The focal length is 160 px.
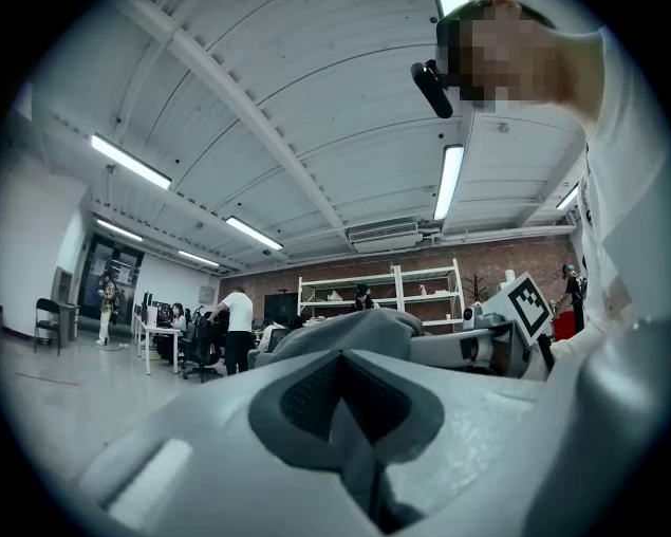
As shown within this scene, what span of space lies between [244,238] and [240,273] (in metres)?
2.402

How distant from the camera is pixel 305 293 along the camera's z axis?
12.184 feet

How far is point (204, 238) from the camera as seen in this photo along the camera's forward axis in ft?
11.103

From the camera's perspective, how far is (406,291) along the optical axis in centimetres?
303.4

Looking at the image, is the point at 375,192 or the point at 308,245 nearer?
the point at 375,192

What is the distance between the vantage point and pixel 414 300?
2.621 m

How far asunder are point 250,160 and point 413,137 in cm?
191.7

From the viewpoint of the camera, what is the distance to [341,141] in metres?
1.476

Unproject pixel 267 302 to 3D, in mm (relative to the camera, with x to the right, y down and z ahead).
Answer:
(-1728, 875, 3854)

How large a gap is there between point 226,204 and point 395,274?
3.152 metres

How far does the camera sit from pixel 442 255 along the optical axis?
115.81 inches

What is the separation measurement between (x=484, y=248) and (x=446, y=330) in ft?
6.158

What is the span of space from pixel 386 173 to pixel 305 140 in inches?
42.95

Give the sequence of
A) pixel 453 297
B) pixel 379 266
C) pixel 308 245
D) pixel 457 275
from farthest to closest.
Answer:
pixel 308 245 > pixel 379 266 > pixel 453 297 > pixel 457 275

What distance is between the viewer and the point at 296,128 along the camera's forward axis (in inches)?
52.08

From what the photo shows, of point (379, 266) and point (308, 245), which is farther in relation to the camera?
point (308, 245)

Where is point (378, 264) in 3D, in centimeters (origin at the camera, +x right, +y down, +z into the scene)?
(95.2, -8.3, 343.7)

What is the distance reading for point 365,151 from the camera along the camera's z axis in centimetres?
159.9

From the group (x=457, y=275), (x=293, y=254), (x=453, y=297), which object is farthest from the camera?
(x=293, y=254)

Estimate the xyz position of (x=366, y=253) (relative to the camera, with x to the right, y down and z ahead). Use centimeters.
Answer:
(69.9, -35.2, 359.2)

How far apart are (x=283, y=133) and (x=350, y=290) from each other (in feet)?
9.705

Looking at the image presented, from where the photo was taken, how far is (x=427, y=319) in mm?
2706

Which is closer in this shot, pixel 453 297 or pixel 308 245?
pixel 453 297
